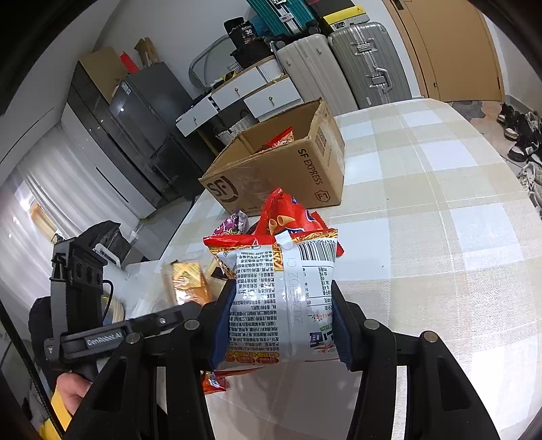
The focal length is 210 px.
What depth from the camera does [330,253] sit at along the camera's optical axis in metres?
0.113

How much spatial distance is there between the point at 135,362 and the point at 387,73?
54.80 inches

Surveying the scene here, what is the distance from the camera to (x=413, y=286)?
14.8 cm

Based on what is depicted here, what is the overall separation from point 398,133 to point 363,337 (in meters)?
0.365

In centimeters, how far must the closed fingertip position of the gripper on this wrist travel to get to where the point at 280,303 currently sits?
3.5

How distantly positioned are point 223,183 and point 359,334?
0.282 metres

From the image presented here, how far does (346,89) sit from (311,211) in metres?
1.160

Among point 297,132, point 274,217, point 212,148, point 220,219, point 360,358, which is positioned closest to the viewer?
point 360,358

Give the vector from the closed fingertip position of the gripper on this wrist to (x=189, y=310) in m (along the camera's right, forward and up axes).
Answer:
(-0.084, 0.037, -0.032)

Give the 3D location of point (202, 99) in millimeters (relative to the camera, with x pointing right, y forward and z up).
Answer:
(-588, 1231, 1008)

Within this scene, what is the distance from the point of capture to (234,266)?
0.347 ft

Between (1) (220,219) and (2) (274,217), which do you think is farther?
(1) (220,219)

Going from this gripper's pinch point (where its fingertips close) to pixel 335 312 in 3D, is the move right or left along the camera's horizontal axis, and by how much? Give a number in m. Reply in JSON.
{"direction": "right", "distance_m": 0.024}

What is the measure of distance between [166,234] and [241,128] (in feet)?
4.598

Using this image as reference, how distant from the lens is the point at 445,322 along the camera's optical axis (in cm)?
11.3

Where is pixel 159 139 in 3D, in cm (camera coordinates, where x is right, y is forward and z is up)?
(-119.3, 163.2, 93.4)

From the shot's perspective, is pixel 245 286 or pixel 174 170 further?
pixel 174 170

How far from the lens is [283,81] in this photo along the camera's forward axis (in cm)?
105.0

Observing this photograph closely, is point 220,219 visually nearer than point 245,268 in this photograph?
No

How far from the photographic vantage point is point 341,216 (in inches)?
9.66

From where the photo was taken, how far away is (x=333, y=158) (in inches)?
9.91

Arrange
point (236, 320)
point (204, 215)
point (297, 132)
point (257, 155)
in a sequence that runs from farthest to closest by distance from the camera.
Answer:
1. point (204, 215)
2. point (297, 132)
3. point (257, 155)
4. point (236, 320)

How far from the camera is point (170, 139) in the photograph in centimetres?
160.5

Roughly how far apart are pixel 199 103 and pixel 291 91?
27.54 inches

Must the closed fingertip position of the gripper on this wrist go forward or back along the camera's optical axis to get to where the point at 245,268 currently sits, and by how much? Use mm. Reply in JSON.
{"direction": "back", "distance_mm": 27}

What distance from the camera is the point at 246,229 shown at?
283mm

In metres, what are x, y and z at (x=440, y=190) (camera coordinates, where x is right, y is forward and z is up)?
(0.186, 0.186, 0.051)
